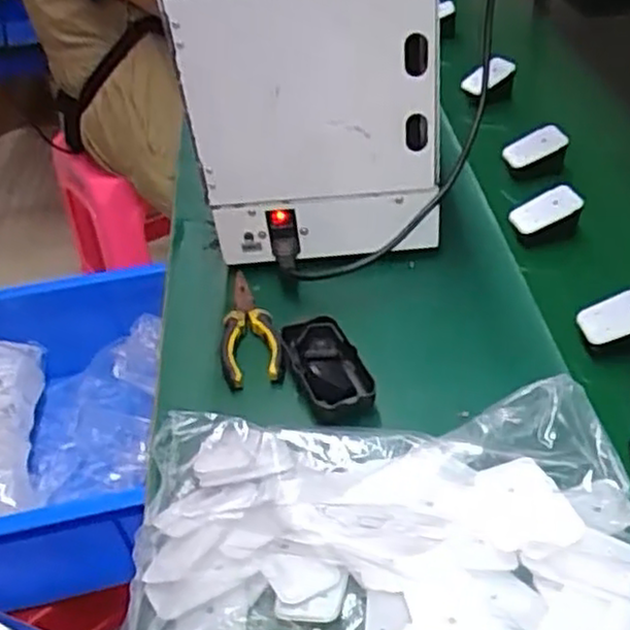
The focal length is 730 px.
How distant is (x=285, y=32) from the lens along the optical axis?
61.6cm

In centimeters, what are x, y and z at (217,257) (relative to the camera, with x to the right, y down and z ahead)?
(-9.9, -5.7, 78.7)

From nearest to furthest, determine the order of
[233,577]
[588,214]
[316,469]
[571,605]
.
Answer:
[571,605]
[233,577]
[316,469]
[588,214]

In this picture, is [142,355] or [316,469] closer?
[316,469]

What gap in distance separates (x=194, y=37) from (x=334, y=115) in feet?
0.408

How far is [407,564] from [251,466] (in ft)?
0.447

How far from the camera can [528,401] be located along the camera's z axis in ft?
1.671

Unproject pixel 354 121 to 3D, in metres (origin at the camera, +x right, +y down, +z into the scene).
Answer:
(0.036, -0.164, 0.662)

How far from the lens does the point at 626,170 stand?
1326mm

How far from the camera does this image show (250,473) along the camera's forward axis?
1.709 ft

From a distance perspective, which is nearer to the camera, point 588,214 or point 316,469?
point 316,469

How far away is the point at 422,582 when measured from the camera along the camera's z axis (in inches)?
17.39

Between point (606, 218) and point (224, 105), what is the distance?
88.5 cm

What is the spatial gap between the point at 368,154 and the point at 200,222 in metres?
0.231

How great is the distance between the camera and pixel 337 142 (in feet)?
2.219

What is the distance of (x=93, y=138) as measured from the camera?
58.50 inches

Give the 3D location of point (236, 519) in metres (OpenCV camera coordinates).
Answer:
(-0.054, 0.139, 0.495)

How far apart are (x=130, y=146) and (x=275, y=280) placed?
2.719 ft

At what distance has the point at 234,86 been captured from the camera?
64.8 cm

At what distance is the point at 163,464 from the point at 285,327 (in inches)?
6.41

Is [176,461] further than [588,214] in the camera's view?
No

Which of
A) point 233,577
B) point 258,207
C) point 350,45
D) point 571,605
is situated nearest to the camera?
point 571,605

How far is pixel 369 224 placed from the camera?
716 mm
